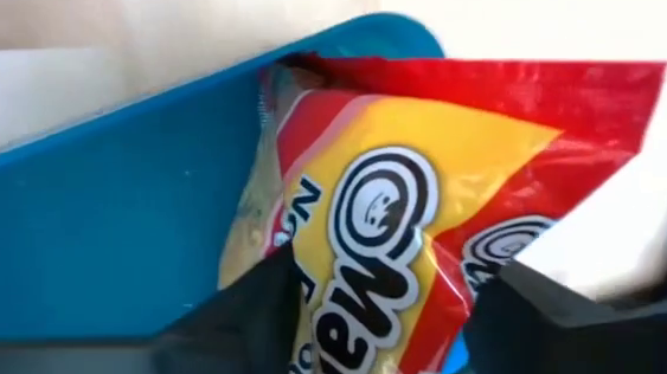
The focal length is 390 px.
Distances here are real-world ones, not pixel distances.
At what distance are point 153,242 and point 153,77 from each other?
60 millimetres

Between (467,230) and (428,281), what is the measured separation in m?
0.011

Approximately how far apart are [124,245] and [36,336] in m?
0.049

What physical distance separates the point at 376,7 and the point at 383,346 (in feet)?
0.389

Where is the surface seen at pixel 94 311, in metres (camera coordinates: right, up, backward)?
(-0.093, -0.048, -0.146)

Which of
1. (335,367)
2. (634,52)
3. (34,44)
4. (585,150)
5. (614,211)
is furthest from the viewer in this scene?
(614,211)

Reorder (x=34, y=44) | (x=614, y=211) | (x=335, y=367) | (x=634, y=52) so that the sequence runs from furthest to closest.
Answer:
(x=614, y=211), (x=634, y=52), (x=34, y=44), (x=335, y=367)

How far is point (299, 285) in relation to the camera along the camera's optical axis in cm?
8.9

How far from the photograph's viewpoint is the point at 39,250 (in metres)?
0.131

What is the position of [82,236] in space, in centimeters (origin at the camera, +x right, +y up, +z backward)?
(-8.9, -1.7, -13.5)

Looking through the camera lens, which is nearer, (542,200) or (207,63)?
(542,200)

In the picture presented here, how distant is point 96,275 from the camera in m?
0.141

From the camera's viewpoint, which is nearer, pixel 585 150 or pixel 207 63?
pixel 585 150

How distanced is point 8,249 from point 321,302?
0.384 feet

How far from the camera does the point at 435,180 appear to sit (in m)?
0.067

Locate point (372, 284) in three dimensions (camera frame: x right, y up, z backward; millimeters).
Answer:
(7, -19, -74)

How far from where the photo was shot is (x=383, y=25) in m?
0.145

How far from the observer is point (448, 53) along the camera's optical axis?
0.521 feet

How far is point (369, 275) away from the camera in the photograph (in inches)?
2.91

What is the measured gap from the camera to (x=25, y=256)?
0.131 m

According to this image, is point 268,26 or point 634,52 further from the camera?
point 634,52

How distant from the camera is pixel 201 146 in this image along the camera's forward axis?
0.454 feet

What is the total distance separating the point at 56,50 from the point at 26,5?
1.3cm
